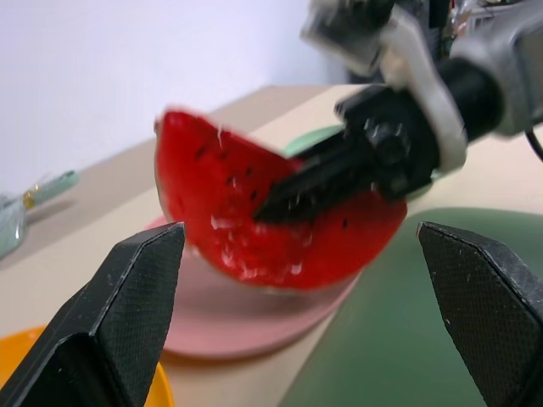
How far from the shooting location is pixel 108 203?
0.450m

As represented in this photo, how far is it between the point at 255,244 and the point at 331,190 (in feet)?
0.202

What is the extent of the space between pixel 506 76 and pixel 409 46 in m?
0.055

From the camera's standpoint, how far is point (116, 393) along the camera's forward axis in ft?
0.202

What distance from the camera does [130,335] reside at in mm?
65

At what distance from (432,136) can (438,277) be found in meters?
0.102

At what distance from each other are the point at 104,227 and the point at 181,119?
26.1cm

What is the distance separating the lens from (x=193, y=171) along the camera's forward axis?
20.2cm

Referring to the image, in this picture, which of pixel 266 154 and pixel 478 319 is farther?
pixel 266 154

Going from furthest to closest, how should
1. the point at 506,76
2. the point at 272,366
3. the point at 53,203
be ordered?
the point at 53,203, the point at 272,366, the point at 506,76

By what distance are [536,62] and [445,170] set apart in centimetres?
6.6

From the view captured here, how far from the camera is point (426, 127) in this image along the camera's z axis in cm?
16.8

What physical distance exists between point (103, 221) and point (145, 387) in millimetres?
384

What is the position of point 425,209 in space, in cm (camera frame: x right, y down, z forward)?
(14.3, 0.4, 31.1)

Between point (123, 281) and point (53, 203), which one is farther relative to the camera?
point (53, 203)

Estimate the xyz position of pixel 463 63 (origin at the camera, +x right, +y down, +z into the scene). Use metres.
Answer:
(0.101, -0.075, 0.173)

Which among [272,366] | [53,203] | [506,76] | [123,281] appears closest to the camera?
[123,281]

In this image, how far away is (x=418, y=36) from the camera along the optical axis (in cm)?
15.9

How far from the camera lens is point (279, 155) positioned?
19.7 cm

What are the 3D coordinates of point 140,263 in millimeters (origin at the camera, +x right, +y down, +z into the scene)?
(-28, 12, 72)

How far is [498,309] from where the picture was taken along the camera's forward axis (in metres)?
0.066

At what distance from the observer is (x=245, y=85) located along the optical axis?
2.822 feet
